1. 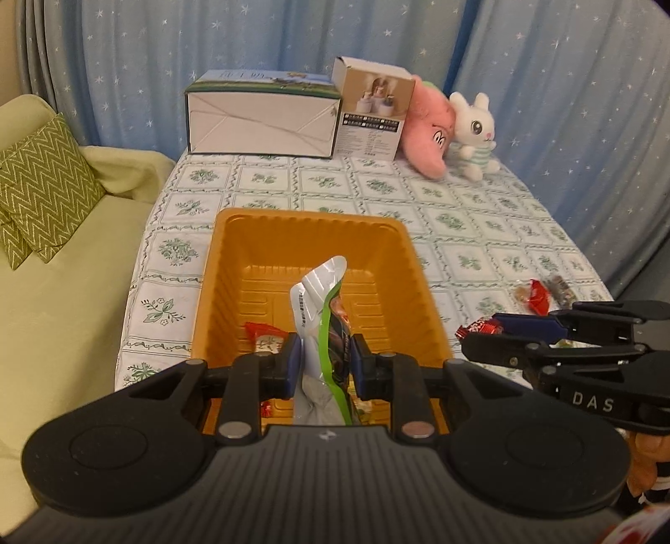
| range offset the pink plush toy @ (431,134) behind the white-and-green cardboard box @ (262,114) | 8.5 centimeters |
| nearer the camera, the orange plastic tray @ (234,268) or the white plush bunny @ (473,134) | the orange plastic tray |
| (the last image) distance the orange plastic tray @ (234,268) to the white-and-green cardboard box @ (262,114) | 31.2 centimeters |
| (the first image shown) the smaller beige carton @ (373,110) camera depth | 53.2 centimeters |
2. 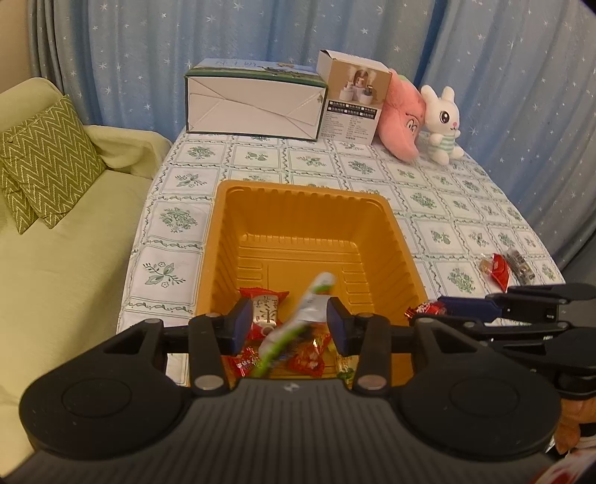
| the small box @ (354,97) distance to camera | 51.7 centimeters |
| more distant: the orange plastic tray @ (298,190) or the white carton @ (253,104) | the white carton |
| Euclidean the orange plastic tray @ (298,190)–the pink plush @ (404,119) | 39.9 centimeters |
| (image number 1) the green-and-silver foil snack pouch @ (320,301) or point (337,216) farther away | point (337,216) |
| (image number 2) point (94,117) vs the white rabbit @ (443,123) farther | point (94,117) |
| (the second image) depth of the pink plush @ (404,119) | 56.1 centimeters |
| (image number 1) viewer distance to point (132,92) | 81.0 centimeters |
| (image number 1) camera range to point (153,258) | 34.3 centimeters |
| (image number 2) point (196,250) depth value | 32.5 centimeters |
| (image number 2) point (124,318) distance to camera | 24.7 centimeters |
